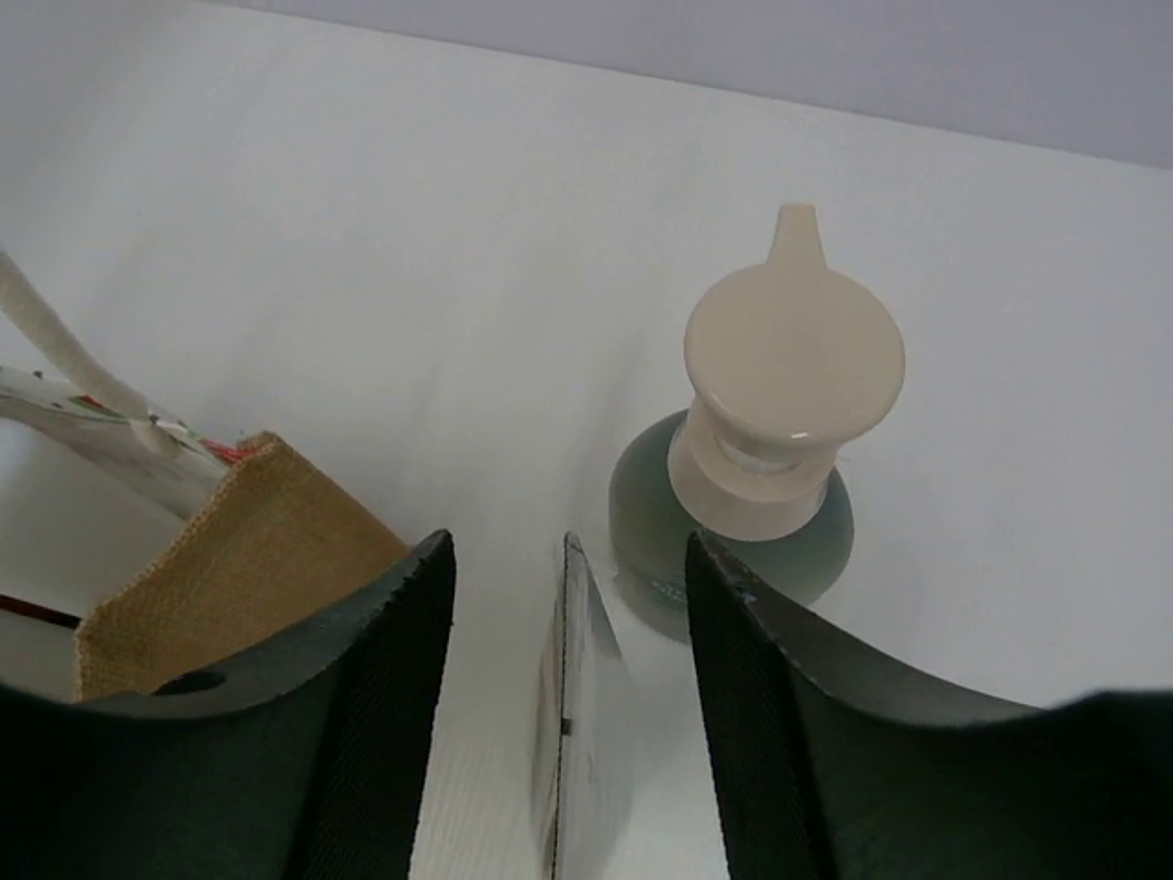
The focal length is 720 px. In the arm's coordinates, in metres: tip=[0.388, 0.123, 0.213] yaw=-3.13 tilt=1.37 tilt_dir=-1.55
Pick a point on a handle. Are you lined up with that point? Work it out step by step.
Handle: pixel (22, 303)
Going straight down, the gripper lands at: (586, 697)
Gap right in the picture: about -0.134 m
Gap up in the picture: about 0.060 m
Picture right, in the arm's axes = (cos(yaw), sin(yaw)) = (cos(-3.13), sin(-3.13)) = (-1.000, -0.012)
Picture up, in the arm's axes = (-sin(yaw), cos(yaw)) = (0.012, -1.000)
Move = gap right * picture right + gap up * picture up = -0.134 * (-1.000, -0.012) + 0.060 * (0.012, -1.000) = (0.135, -0.058) m
Target = tip + move = (0.388, 0.123) + (0.135, -0.058) = (0.523, 0.065) m
Length of the move = sqrt(0.135^2 + (-0.058)^2) = 0.147 m
Lined up (within 0.02 m)? 0.147 >= 0.02, so no
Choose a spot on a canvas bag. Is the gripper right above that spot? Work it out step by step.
Canvas bag: pixel (270, 545)
Going straight down, the gripper lands at: (586, 697)
Gap right in the picture: about -0.098 m
Gap up in the picture: about 0.026 m
Picture right, in the arm's axes = (cos(yaw), sin(yaw)) = (cos(-3.13), sin(-3.13)) = (-1.000, -0.012)
Picture up, in the arm's axes = (-sin(yaw), cos(yaw)) = (0.012, -1.000)
Move = gap right * picture right + gap up * picture up = -0.098 * (-1.000, -0.012) + 0.026 * (0.012, -1.000) = (0.098, -0.025) m
Target = tip + move = (0.388, 0.123) + (0.098, -0.025) = (0.486, 0.098) m
Length of the move = sqrt(0.098^2 + (-0.025)^2) = 0.101 m
Lined up (within 0.02 m)? 0.101 >= 0.02, so no
